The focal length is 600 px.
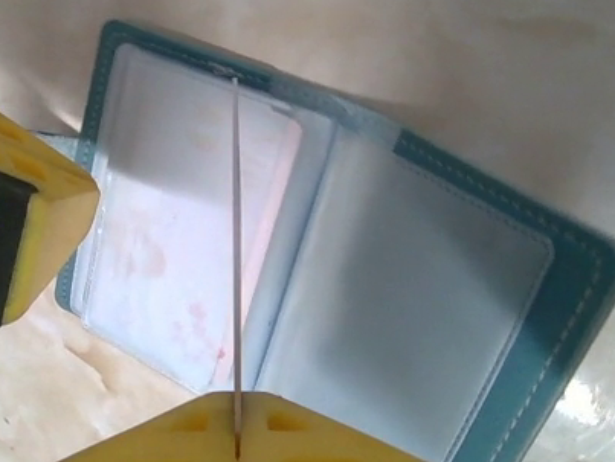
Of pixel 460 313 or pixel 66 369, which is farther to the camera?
pixel 66 369

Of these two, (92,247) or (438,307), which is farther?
(92,247)

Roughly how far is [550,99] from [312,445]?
104 mm

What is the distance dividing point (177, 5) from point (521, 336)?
0.423 ft

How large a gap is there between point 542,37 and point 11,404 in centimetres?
23.5

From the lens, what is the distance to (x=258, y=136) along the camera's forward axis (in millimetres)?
158

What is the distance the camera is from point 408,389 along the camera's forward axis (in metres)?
0.174

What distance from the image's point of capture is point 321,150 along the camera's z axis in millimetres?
155

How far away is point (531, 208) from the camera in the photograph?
14.9 centimetres

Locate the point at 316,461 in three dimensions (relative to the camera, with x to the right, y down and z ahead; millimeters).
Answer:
(1, 27, 72)

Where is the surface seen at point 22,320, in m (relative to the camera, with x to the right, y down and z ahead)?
(-0.112, 0.036, 0.227)

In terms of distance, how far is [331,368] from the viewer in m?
0.176

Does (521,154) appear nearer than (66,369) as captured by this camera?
Yes

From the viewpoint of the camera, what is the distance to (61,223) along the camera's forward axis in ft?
0.442

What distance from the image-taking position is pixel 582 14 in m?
0.136

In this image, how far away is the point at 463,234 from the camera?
156 mm

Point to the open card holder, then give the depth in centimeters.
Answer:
(583, 284), 14.9 centimeters

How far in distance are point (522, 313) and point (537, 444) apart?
3.7cm
